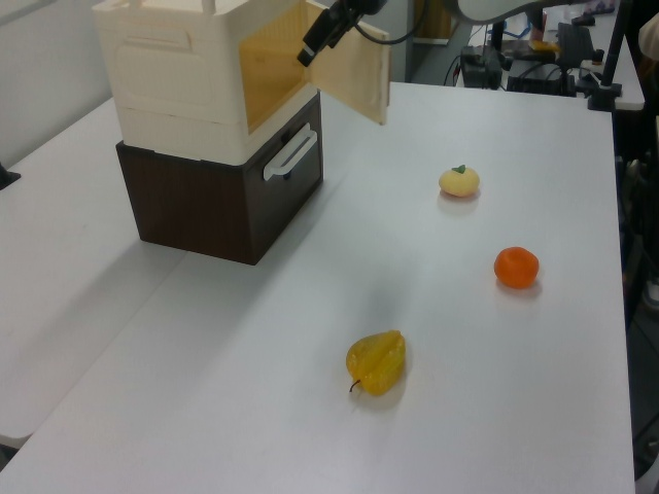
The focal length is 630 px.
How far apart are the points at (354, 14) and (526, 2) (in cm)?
26.5
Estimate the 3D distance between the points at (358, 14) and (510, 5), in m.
0.248
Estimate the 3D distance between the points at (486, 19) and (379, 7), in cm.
17.5
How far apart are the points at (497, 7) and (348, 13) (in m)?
0.222
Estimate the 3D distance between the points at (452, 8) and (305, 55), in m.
0.246
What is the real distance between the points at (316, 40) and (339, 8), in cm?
5.4
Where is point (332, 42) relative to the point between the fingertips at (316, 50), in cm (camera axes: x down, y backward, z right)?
-2.1, -2.4, 2.4
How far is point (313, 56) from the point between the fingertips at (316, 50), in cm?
5.2
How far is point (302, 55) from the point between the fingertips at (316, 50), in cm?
5.5
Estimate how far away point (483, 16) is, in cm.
76.2
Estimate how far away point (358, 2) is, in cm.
86.4
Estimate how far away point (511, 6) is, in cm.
75.3
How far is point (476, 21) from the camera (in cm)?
77.3
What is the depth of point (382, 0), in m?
0.867
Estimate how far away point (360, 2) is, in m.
0.864
